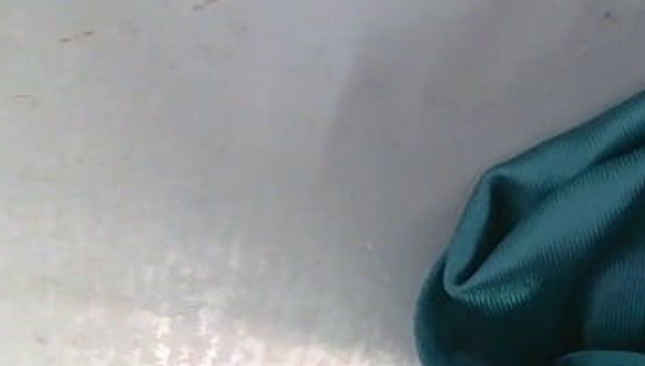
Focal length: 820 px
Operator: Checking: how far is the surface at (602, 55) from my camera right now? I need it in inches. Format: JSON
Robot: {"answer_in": 4.5}
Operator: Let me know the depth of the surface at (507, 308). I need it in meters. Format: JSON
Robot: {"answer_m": 0.120}
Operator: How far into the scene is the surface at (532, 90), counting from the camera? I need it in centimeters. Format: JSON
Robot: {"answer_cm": 11.7}
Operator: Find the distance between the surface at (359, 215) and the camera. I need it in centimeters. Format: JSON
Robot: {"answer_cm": 12.7}
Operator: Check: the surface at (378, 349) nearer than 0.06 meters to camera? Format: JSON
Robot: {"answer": false}
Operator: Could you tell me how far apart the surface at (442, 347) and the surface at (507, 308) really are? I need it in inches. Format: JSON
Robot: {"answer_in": 0.5}
